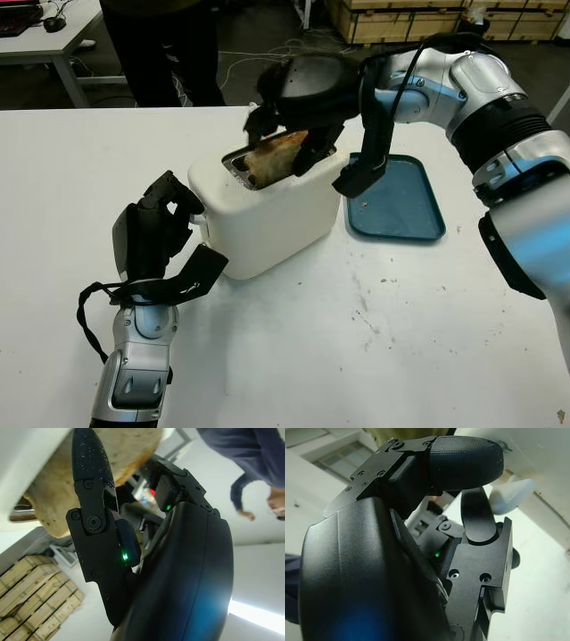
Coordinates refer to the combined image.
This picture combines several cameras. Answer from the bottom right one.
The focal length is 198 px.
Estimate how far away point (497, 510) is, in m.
0.09
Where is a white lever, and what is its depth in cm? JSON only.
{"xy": [513, 493], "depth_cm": 10.0}
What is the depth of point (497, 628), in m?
0.24
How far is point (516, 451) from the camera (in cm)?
9.3
